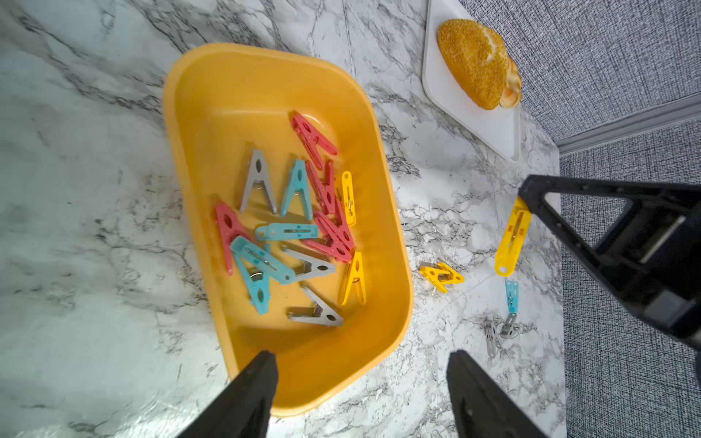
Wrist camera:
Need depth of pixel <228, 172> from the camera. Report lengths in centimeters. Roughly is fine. 21 cm
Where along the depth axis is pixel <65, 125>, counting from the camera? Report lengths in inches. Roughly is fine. 6 in
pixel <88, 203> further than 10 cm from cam yep
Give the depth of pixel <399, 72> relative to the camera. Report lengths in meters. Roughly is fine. 0.35 m
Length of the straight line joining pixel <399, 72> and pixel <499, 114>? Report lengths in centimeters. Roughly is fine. 28 cm
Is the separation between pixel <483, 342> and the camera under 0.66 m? yep
